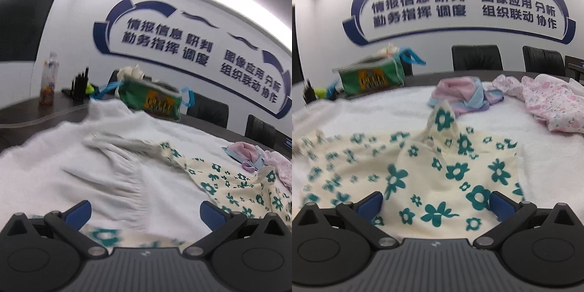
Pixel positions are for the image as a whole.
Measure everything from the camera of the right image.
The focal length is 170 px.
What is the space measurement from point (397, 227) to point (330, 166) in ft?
0.572

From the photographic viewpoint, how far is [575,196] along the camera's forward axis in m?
0.141

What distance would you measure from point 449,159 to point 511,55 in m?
2.767

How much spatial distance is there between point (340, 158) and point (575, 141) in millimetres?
405

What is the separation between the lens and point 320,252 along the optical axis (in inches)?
1.55

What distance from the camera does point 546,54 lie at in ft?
4.047

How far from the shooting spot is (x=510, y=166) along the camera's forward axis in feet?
0.625

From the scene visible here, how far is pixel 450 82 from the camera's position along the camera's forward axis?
0.388m

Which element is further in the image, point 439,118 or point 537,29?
point 537,29

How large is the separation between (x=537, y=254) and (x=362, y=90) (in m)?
0.767

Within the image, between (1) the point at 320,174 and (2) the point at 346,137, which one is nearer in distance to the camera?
(1) the point at 320,174

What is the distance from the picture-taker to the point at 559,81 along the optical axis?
42.8cm

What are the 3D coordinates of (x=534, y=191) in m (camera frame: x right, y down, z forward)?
(0.109, 0.050, 0.161)

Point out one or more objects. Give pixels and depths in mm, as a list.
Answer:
- flower shirt (437,170): 181 mm

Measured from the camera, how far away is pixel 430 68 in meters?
2.409

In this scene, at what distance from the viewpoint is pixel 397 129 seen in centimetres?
32.4

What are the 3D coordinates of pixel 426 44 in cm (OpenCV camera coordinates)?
(-16.9, -153.5, 221.2)
